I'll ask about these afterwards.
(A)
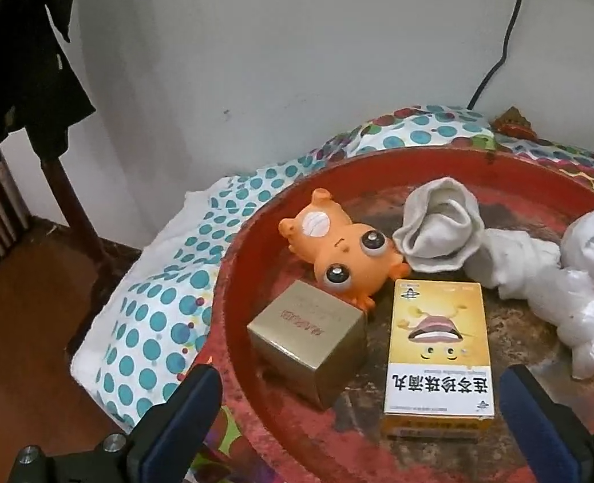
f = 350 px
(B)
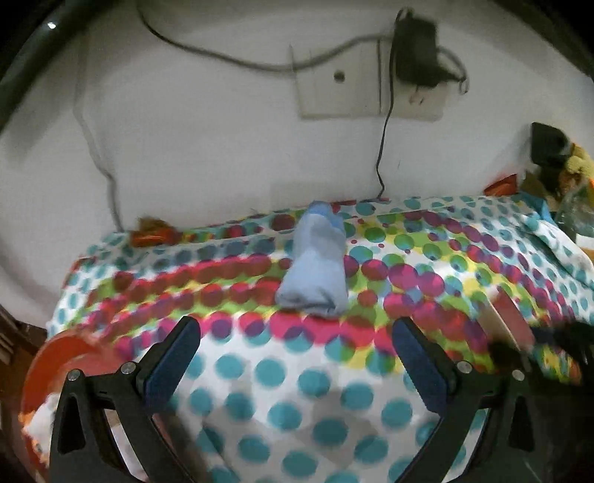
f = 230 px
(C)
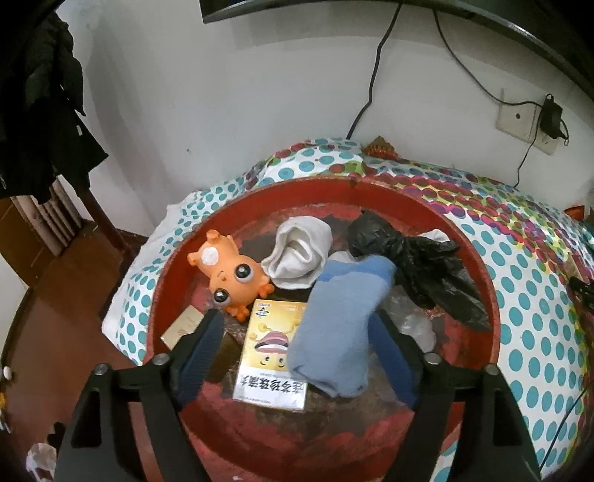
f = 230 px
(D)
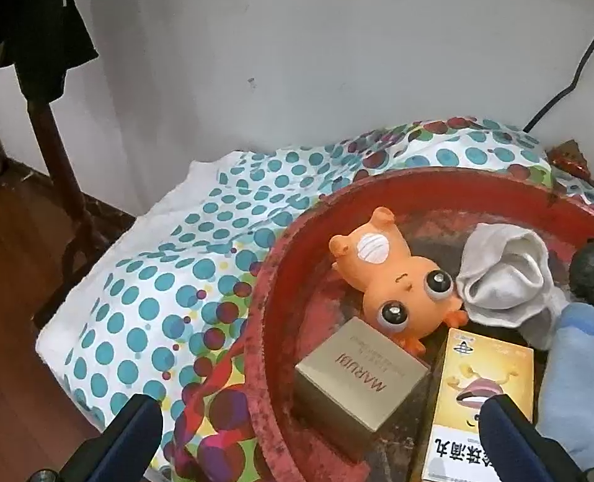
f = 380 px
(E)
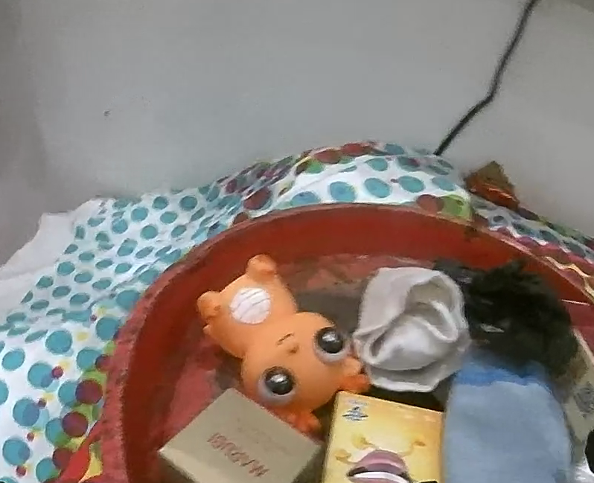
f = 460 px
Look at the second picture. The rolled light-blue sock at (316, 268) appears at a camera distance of 16.2 centimetres.
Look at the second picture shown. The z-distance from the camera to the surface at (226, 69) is 15.7 centimetres.
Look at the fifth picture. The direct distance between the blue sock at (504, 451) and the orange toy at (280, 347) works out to 10.5 centimetres.
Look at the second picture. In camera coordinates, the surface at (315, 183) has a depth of 26.2 centimetres.
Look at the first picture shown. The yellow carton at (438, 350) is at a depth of 15.3 centimetres.
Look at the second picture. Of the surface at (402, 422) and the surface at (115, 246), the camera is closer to the surface at (402, 422).
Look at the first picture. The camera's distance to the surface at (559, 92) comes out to 34.4 centimetres.
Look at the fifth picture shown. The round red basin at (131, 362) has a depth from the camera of 18.5 centimetres.
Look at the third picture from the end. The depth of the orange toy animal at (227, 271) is 18.7 centimetres.
